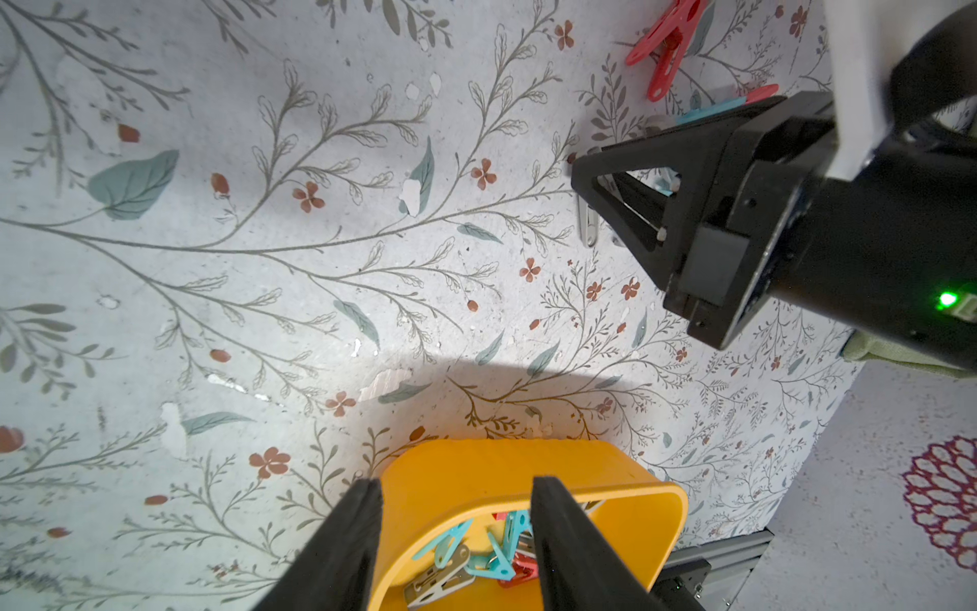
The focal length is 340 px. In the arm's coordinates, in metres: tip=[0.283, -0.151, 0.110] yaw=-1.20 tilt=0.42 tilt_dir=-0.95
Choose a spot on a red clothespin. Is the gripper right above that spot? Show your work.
Red clothespin: at (673, 32)
Going straight down, the gripper lands at: (388, 334)
Gap right in the image ≈ 0.170 m
Gap up in the image ≈ 0.144 m
Image right, in the arm's axes = (cos(yaw), sin(yaw)) = (cos(-1.20), sin(-1.20)) = (0.362, -0.932)
Image up, in the arm's axes = (-sin(yaw), cos(yaw)) = (0.932, 0.362)
Move = gap right × image right + gap up × image up = 0.170 × (0.362, -0.932) + 0.144 × (0.932, 0.362) = (0.196, -0.106) m
New position = tip + move = (0.283, -0.151) + (0.196, -0.106) = (0.479, -0.257) m
Length of the move = √(0.196² + (-0.106)²) = 0.223 m
Lined up (within 0.02 m)? 0.223 ≥ 0.02, so no
